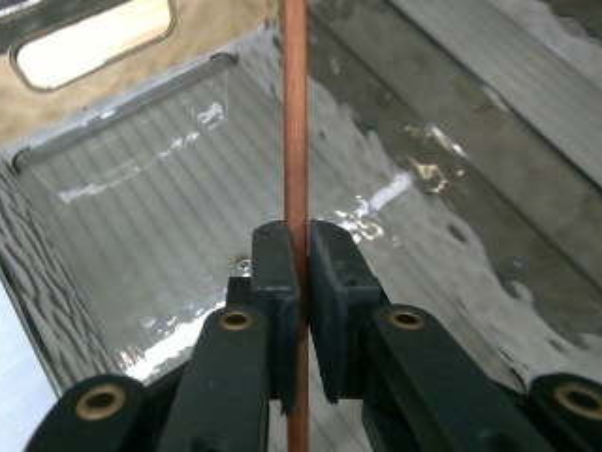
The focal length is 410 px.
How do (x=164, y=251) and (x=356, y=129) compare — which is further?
(x=356, y=129)

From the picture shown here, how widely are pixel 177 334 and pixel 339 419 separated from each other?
82 millimetres

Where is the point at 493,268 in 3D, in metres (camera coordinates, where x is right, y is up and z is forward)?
(0.099, -0.022, 0.220)

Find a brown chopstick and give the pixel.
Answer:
(296, 123)

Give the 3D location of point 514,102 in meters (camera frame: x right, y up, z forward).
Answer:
(0.134, 0.078, 0.270)

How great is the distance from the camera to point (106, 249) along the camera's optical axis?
198mm

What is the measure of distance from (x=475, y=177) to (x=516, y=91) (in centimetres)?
7.8

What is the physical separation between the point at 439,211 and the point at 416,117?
6.4 cm

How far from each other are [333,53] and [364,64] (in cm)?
2.1

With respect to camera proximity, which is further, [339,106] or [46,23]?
[339,106]

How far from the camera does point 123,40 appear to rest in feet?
0.697

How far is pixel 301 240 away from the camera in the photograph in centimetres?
9.7

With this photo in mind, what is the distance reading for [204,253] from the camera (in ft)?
0.668

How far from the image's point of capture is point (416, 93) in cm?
26.5

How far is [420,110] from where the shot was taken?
259mm

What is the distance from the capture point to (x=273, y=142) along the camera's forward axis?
23.7 cm

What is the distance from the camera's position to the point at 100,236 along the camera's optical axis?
0.659 feet

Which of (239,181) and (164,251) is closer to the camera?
(164,251)
